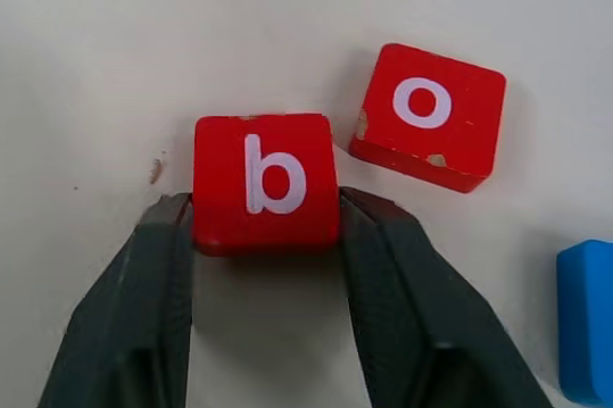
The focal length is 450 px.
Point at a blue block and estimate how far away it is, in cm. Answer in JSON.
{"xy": [587, 319], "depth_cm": 8.8}
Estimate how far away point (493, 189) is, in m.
0.111
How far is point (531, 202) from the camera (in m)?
0.109
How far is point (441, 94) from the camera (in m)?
0.108
